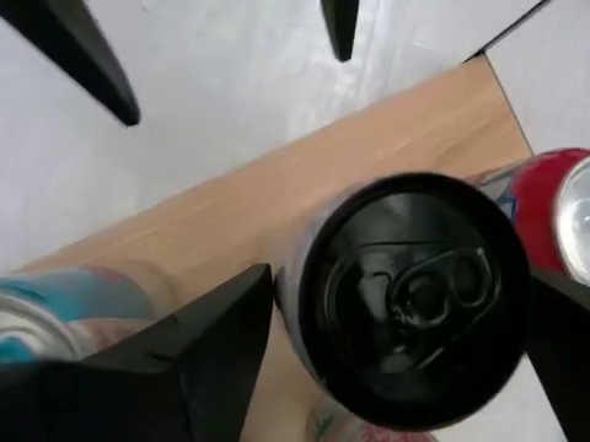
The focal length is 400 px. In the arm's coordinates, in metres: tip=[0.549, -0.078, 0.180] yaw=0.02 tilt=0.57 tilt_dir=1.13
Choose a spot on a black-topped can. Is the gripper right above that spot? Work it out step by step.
Black-topped can: pixel (409, 295)
Spot straight below the gripper: (392, 289)
Error right in the image ≈ -0.004 m
Error up in the image ≈ -0.001 m
Image right, in the arm's axes = (cos(yaw), sin(yaw)) = (cos(0.02), sin(0.02)) = (1.000, 0.020)
Image up, in the arm's axes = (-sin(yaw), cos(yaw)) = (-0.020, 1.000)
Move = error right × image right + error up × image up = -0.004 × (1.000, 0.020) + (-0.001) × (-0.020, 1.000) = (-0.004, -0.001) m
Goal = tip + move = (0.549, -0.078) + (-0.004, -0.001) = (0.545, -0.079) m
Distance to move = √((-0.004)² + (-0.001)²) = 0.004 m
Lined up (within 0.02 m)? 0.004 < 0.02, so yes
